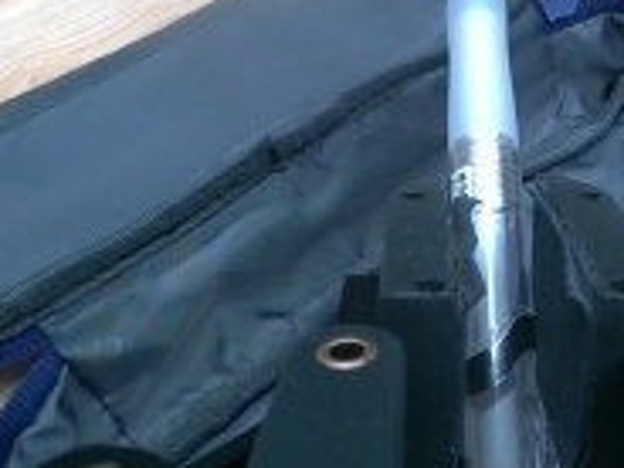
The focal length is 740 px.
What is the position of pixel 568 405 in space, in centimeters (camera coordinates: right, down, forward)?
(2.9, 1.9, 8.0)

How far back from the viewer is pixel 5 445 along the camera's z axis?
0.495 ft

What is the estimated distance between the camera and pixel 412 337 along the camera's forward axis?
79mm

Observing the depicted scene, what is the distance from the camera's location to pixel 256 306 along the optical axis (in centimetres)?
18.3

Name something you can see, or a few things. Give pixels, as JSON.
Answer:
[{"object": "clear pen", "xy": [483, 113]}]

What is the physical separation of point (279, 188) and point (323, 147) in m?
0.015

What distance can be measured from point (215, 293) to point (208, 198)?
2.2cm

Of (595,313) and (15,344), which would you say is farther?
(15,344)

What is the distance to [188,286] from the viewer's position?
0.557ft

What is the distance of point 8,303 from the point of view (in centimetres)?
15.7

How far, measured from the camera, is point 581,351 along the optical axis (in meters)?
0.076

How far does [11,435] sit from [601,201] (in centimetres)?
12.0

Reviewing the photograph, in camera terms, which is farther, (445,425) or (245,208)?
(245,208)

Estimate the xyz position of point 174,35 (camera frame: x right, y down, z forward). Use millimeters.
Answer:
(-42, -62, 236)

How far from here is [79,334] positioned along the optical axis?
0.536 feet

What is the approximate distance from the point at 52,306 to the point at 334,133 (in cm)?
7.3

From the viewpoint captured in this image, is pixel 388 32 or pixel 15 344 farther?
pixel 388 32

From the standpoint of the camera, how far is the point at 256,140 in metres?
0.173
